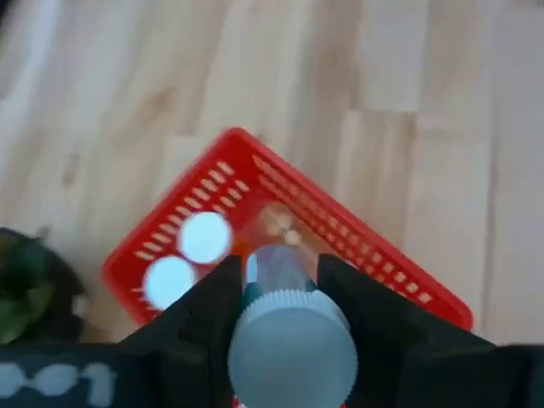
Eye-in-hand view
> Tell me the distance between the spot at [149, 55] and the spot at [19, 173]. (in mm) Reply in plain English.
Close to 151 mm.
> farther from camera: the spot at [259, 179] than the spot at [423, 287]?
yes
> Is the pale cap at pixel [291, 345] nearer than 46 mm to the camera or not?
no
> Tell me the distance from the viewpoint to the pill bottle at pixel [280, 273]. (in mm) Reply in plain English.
I'd estimate 88 mm.
